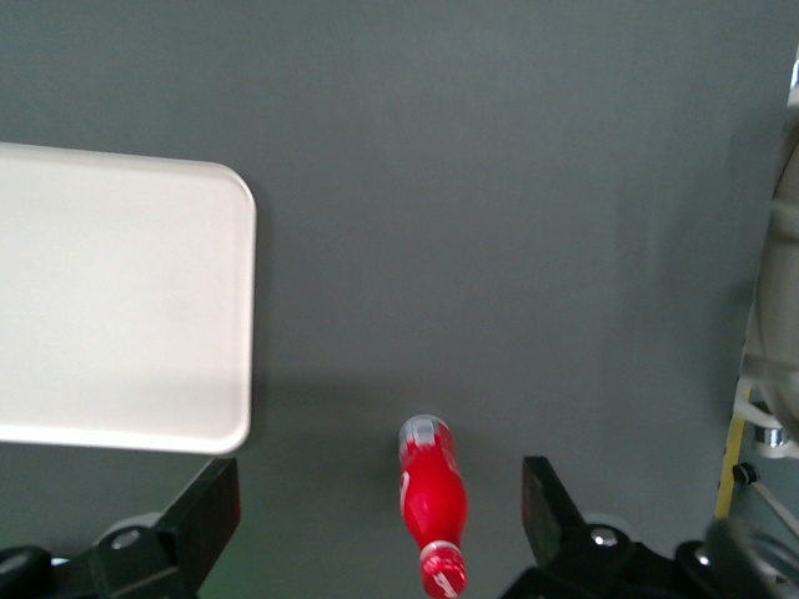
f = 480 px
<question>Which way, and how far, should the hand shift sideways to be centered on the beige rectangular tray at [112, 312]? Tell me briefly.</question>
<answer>Roughly 255 millimeters left for the beige rectangular tray.</answer>
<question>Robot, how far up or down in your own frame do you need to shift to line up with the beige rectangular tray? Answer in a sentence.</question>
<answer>You need 7 millimeters up.</answer>
